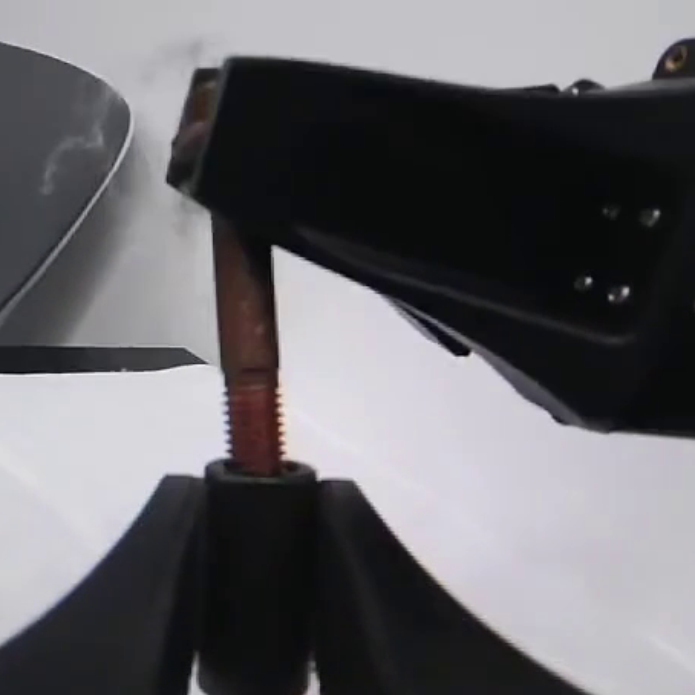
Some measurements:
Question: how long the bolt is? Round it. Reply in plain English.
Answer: I'd say 0.04 m.

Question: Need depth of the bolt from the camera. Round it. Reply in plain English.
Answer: The camera is 0.11 m from the bolt.

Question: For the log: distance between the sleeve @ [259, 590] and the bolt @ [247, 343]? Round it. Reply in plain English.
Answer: About 0.04 m apart.

